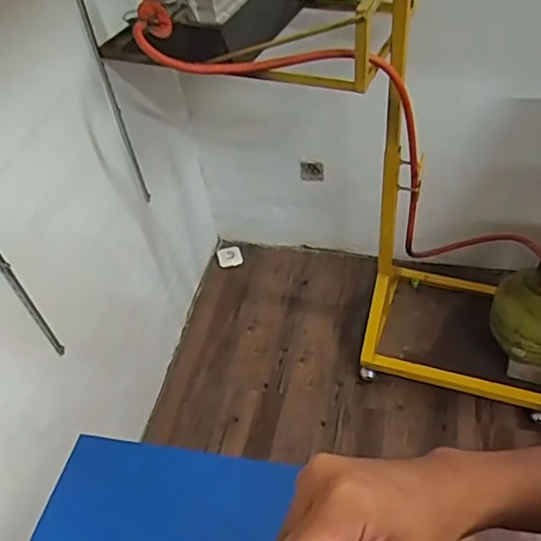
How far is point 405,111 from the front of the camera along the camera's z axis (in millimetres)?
1239

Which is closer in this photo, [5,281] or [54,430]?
[5,281]

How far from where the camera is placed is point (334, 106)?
1599 millimetres

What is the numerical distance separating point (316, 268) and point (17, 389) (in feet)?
3.885

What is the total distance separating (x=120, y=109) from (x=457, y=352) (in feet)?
3.665

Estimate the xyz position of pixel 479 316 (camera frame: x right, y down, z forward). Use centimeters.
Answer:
(62.6, 13.7, 169.5)

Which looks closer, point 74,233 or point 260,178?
point 74,233

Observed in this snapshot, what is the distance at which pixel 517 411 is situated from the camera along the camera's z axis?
1.579 metres

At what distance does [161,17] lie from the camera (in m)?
1.137

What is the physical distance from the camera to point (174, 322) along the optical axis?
6.081 ft

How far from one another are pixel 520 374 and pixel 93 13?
4.655 ft

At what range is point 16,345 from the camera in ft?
3.748

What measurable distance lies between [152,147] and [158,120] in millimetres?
73

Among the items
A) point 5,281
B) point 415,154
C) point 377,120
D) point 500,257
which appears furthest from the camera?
point 500,257

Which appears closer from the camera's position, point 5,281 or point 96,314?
point 5,281

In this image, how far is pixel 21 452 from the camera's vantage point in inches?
46.15

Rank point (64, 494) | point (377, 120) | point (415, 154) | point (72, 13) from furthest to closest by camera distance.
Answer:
1. point (377, 120)
2. point (415, 154)
3. point (72, 13)
4. point (64, 494)

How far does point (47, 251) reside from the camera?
1349 millimetres

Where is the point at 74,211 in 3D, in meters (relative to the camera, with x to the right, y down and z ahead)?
(-0.453, -0.135, 1.381)

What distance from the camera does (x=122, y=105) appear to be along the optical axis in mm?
1424

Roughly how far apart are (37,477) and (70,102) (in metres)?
0.786

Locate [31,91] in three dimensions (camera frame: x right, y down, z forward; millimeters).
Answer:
(-477, -357, 1211)

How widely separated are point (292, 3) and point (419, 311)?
939 millimetres
